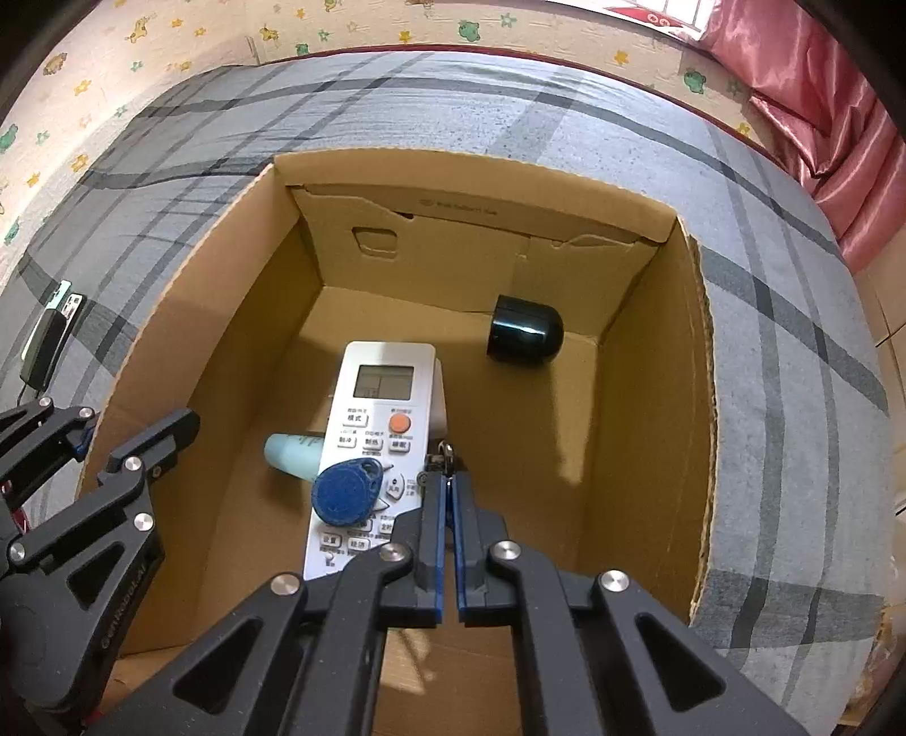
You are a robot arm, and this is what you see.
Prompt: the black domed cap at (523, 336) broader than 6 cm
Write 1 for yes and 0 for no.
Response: 0

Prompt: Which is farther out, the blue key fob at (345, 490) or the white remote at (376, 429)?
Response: The white remote.

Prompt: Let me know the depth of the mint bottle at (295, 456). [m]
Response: 0.168 m.

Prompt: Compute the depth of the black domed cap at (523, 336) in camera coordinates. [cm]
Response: 18.6 cm.

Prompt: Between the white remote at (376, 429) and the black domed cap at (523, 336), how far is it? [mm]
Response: 93 mm.

